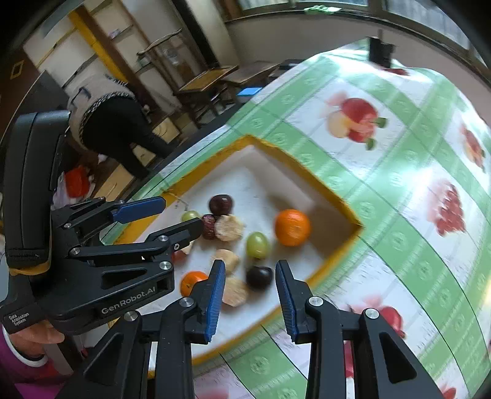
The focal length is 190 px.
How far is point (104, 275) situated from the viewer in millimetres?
74

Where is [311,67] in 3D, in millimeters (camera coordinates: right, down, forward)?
(117, -272, 248)

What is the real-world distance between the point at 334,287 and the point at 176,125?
1763 mm

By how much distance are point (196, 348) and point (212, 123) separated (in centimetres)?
36.9

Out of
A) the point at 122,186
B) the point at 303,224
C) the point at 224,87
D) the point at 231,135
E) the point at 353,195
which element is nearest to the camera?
the point at 303,224

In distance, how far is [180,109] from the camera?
1.673m

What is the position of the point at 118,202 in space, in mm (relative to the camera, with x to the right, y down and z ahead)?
(-119, -14, 146)

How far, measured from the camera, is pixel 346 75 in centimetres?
21.9

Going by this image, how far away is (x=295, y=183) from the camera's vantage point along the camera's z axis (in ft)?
0.714

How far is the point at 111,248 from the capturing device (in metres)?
0.091

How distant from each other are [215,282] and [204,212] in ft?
0.512

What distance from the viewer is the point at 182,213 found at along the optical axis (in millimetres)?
251

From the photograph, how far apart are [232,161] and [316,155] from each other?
0.377 ft

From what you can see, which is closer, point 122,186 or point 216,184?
point 216,184

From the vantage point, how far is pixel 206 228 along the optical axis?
8.33 inches

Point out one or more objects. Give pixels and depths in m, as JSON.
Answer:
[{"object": "green grape", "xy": [258, 243], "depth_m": 0.185}, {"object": "small dark fruit", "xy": [259, 276], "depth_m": 0.170}]

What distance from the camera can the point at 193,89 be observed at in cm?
111.0

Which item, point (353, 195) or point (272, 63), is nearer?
point (353, 195)
